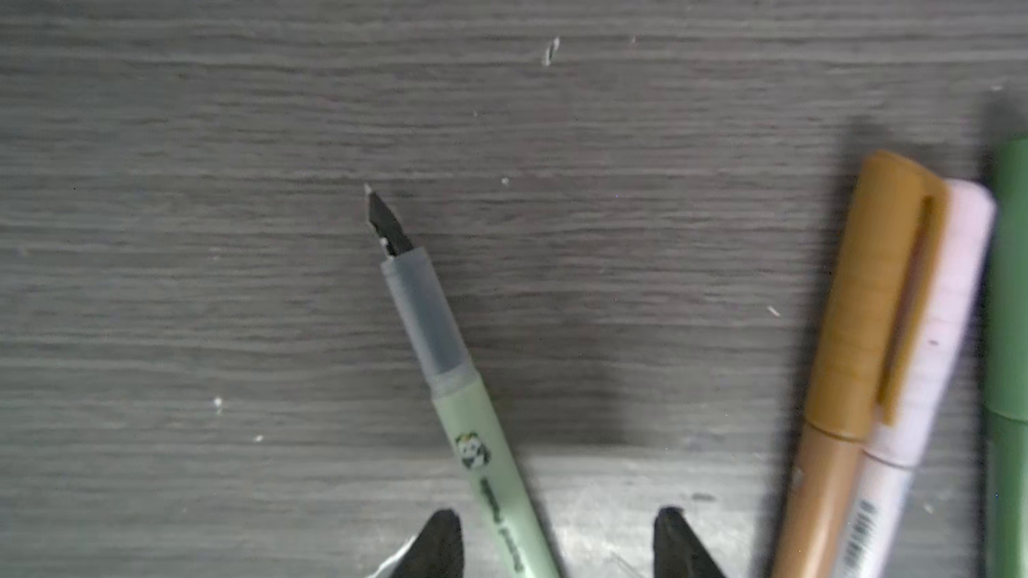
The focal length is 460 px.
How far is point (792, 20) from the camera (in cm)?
10.1
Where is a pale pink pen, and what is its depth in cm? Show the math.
Position in the image: (896, 447)
Edges: (870, 434), (924, 450)
Span in the image = √((924 - 870)² + (450 - 434)²) = 56 px
True span ≈ 1.2 cm
Distance from the camera = focal length · true span / span in the image = 460 · 1.2 / 56 = 9.9 cm
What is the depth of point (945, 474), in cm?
11.5
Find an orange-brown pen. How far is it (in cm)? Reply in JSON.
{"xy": [900, 195], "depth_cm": 9.5}
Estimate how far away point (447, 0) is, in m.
0.100
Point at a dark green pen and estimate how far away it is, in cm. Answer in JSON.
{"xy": [1027, 302], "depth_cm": 9.9}
